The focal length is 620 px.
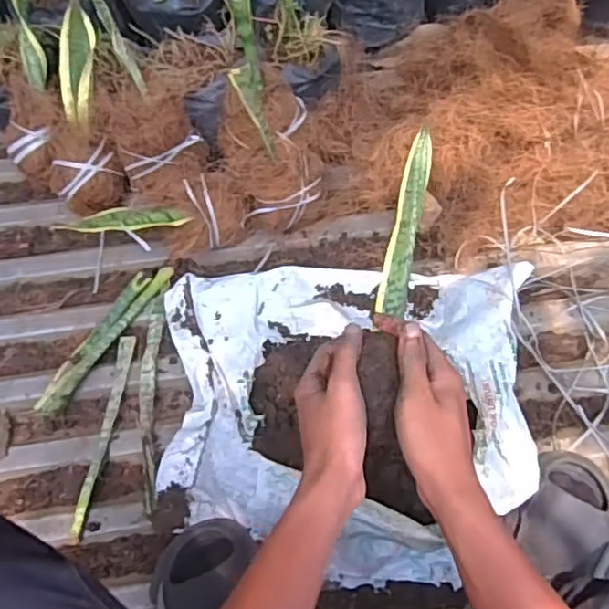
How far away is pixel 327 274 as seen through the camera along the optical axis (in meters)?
0.797

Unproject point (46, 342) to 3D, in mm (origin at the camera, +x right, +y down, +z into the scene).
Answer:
(-326, 47, 815)

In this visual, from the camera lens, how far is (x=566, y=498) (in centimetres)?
65.9

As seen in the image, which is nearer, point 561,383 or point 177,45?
point 561,383

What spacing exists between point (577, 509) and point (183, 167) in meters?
0.598

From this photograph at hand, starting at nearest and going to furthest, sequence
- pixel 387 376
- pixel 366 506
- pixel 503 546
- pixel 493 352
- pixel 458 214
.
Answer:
pixel 503 546 < pixel 387 376 < pixel 366 506 < pixel 493 352 < pixel 458 214

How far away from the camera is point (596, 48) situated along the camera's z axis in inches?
34.94

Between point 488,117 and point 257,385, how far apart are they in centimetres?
43.9

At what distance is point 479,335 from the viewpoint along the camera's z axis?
2.381 feet

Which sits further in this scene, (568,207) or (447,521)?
(568,207)

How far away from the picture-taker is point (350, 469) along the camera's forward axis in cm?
44.8

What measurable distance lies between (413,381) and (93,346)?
47.4cm

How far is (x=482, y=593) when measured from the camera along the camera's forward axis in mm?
414

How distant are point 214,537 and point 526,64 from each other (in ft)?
2.299

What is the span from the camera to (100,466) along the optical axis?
75.0 cm

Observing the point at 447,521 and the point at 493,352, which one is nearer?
the point at 447,521

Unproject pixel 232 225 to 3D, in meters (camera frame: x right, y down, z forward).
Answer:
(-0.091, -0.102, 0.794)

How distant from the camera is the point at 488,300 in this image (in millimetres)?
725

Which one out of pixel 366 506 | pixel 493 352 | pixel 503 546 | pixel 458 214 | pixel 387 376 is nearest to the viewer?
pixel 503 546

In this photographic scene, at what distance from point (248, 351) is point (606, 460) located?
43.3cm

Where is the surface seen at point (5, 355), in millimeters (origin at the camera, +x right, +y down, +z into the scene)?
(-377, 63, 817)

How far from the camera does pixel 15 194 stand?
90.8cm

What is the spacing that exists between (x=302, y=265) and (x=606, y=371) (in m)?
0.401
